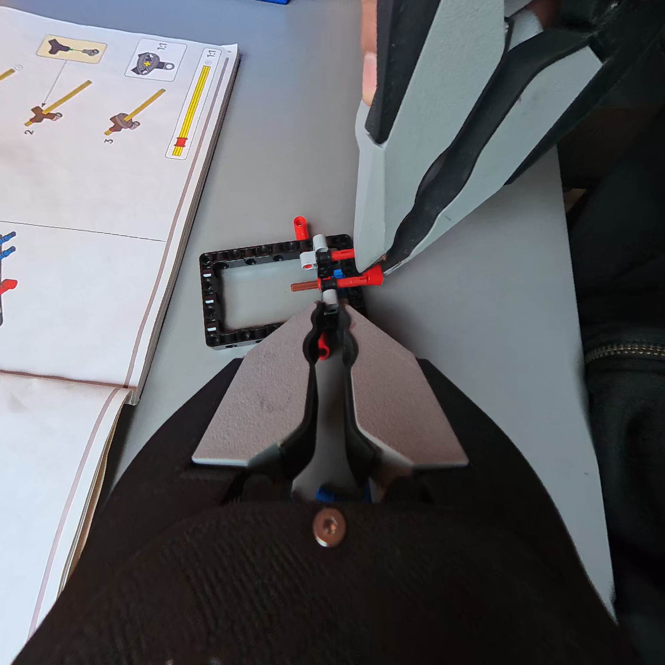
the spot at pixel (111, 3) depth from viewpoint:
23 centimetres
the spot at pixel (371, 468) depth from viewpoint:
7 centimetres
the spot at pixel (541, 61) depth from viewpoint:
8 centimetres
the spot at pixel (90, 193) depth from viewpoint:
17 centimetres
the spot at pixel (194, 485) depth from viewpoint:
6 centimetres
the spot at pixel (129, 449) depth from viewpoint:
14 centimetres
